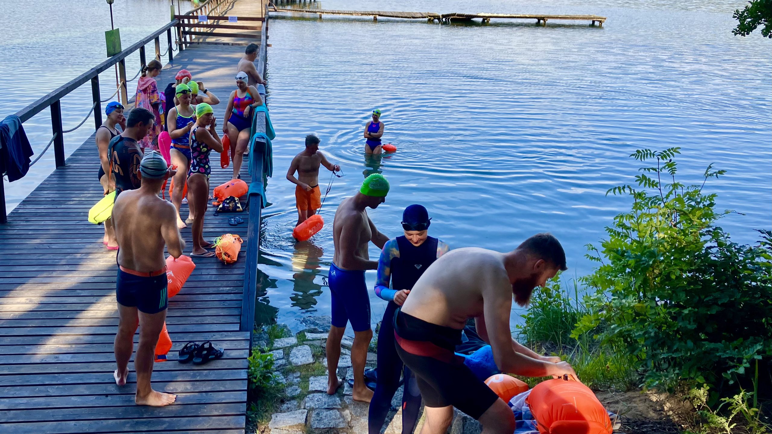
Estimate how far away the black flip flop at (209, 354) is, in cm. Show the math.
Edges: (192, 360), (223, 350)
Actual size ≈ 28.6 cm
Size in the image = √((223 - 192)² + (360 - 350)²) = 33 px
Focal length ≈ 600 px
Distance from the camera = focal length · actual size / size in the image = 600 · 28.6 / 33 = 520.0 cm
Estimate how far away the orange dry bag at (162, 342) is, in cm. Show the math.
Edges: (165, 324), (154, 360)
Actual size ≈ 31.3 cm
Size in the image = √((165 - 154)² + (360 - 324)²) = 38 px
Distance from the camera = focal length · actual size / size in the image = 600 · 31.3 / 38 = 494.2 cm
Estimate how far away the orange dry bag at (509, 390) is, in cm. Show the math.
Edges: (484, 382), (528, 389)
Actual size ≈ 34.7 cm
Size in the image = √((528 - 484)² + (389 - 382)²) = 45 px
Distance from the camera = focal length · actual size / size in the image = 600 · 34.7 / 45 = 462.7 cm
